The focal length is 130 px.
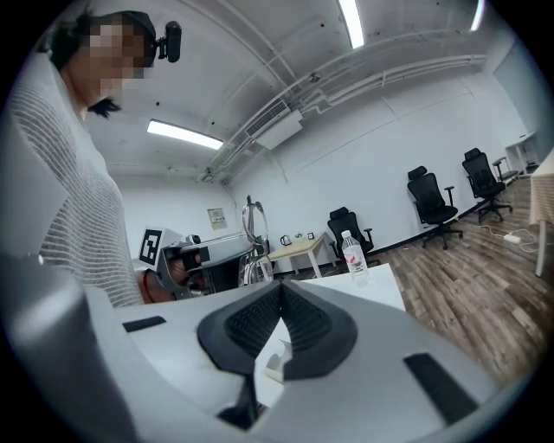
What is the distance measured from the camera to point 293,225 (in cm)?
290.9

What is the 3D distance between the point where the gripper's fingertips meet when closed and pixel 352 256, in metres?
0.434

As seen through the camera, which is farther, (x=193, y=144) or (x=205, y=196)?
(x=205, y=196)

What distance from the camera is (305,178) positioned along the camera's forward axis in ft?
8.679

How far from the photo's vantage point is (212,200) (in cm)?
326.2

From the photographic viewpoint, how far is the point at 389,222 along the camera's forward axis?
1931 millimetres

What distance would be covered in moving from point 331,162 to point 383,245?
186.9cm

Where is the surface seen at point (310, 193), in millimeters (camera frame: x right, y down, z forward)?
(639, -449, 2632)

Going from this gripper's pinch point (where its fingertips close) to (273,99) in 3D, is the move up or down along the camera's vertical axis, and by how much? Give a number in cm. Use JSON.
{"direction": "up", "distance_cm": 183.9}

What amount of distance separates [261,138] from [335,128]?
145.9 centimetres

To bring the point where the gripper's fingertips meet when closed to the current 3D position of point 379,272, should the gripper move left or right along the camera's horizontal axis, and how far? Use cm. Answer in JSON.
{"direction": "right", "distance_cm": 42.7}

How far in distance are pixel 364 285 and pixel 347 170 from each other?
2.302 meters

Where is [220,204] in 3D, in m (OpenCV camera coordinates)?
(-1.620, -0.292, 3.425)

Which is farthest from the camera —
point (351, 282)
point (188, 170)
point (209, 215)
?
point (209, 215)

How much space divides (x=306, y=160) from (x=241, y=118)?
159.4 cm

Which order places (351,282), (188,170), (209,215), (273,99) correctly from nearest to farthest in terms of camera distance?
(351,282) < (273,99) < (188,170) < (209,215)

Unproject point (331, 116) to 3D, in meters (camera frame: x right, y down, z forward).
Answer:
(1.066, -2.000, 2.178)

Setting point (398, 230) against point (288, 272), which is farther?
point (288, 272)

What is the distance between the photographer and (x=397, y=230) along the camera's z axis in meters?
1.869

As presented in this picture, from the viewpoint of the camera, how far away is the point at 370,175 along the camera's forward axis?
6.624ft

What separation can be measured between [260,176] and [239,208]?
3.802 ft

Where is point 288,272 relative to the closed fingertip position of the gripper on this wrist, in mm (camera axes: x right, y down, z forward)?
(241, 1352, 2970)

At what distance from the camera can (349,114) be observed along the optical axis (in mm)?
2002

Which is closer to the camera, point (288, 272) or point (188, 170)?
point (188, 170)

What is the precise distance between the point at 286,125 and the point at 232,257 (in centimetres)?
264.1

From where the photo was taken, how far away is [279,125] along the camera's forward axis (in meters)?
2.100

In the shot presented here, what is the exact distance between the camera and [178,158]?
2.287m
